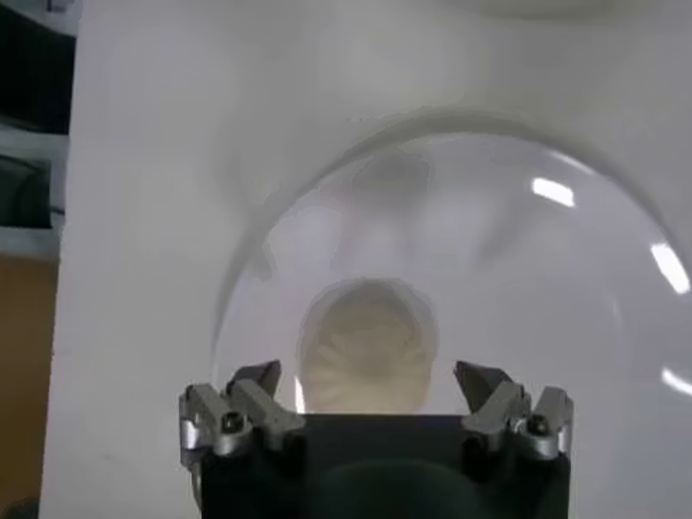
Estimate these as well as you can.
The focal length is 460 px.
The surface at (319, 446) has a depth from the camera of 0.146 m.
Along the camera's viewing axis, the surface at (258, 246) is 0.293 m out.
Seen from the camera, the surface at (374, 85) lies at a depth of 0.304 m.
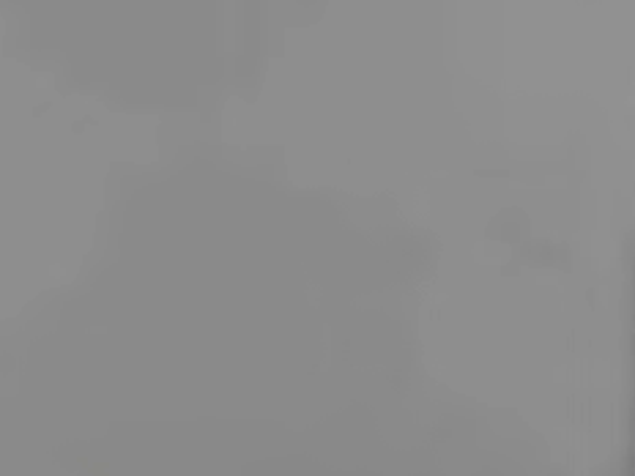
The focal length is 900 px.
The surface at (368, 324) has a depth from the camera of 0.634 m.
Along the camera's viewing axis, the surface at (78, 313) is 0.669 m out.
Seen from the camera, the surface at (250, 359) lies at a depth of 0.652 m.
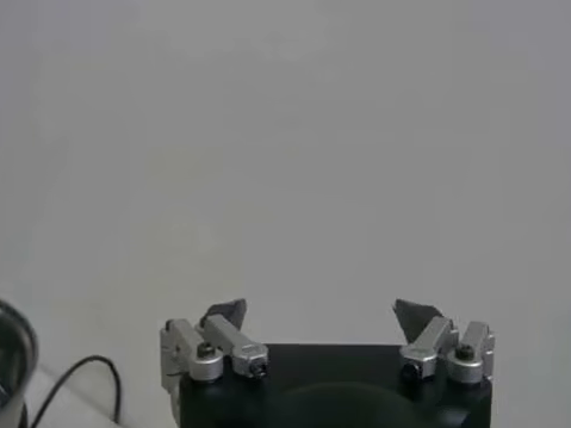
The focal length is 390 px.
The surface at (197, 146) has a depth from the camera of 0.460 m.
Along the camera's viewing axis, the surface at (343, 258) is 0.385 m out.
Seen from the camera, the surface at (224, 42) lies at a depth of 0.437 m.
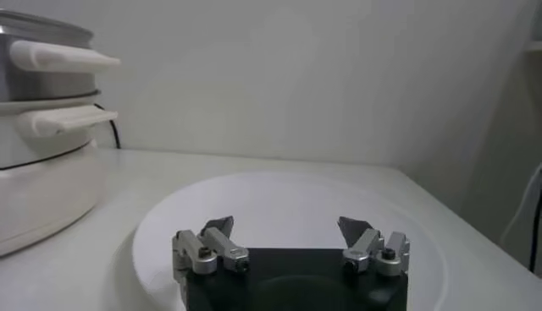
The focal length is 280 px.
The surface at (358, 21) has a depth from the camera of 0.535 m.
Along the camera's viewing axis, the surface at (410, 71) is 0.564 m out.
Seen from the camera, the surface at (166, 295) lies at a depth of 0.215 m.
